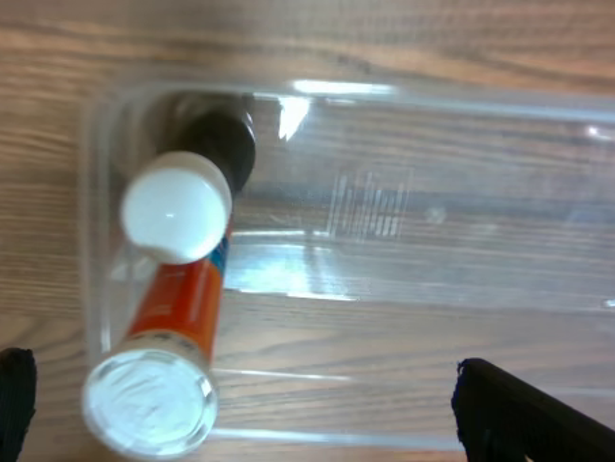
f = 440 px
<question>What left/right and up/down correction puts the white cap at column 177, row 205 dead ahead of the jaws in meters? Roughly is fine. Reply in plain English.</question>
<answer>The offset is 0.02 m left and 0.02 m up.</answer>
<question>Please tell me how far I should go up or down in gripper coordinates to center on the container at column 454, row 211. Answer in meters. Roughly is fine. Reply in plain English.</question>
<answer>The up/down offset of the container at column 454, row 211 from the tool axis, in the gripper frame, is 0.03 m down.</answer>
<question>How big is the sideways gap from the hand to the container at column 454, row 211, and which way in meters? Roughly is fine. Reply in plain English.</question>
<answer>Looks like 0.12 m right.</answer>
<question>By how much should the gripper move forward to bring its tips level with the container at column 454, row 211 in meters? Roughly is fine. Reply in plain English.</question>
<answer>0.15 m from the fingertips.</answer>
